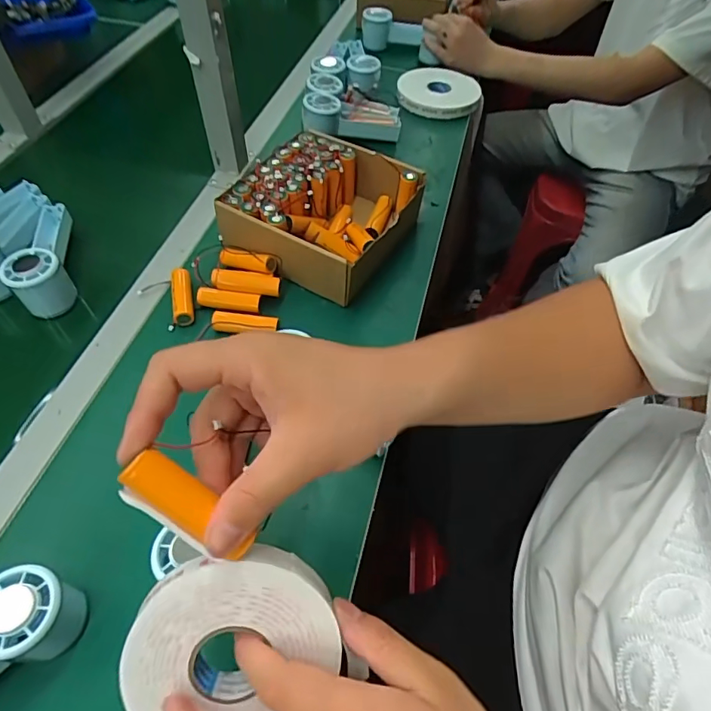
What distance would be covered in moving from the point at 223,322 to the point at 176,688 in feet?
1.167

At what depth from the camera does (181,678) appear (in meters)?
0.247

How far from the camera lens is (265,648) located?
0.249 metres

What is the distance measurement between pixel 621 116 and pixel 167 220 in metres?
0.949

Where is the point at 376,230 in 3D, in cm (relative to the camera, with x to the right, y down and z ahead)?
(2.6, -15.9, 62.1)

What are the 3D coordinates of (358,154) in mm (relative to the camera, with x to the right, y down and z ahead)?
(3, -257, 626)

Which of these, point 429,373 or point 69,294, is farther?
point 69,294

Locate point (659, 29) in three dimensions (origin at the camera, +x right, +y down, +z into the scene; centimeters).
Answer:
(62.4, -66.9, 100.6)

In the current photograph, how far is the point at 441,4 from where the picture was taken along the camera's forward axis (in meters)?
0.999

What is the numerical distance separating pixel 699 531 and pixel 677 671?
0.345ft

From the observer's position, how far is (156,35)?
0.814 meters

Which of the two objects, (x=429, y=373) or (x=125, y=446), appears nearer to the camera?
(x=125, y=446)

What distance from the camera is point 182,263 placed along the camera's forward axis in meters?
0.610

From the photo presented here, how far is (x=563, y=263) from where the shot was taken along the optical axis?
3.343 ft

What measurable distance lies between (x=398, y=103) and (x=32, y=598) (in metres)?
0.803

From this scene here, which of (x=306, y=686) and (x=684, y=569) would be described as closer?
(x=306, y=686)

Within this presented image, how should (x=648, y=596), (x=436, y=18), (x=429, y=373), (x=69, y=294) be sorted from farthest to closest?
(x=436, y=18) → (x=69, y=294) → (x=648, y=596) → (x=429, y=373)

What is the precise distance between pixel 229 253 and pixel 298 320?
11.5cm

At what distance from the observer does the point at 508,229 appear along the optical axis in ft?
4.964

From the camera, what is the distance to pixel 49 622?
33.4cm

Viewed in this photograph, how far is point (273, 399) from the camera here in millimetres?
237

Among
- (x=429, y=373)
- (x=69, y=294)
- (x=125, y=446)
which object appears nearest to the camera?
(x=125, y=446)

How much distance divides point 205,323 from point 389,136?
1.447ft
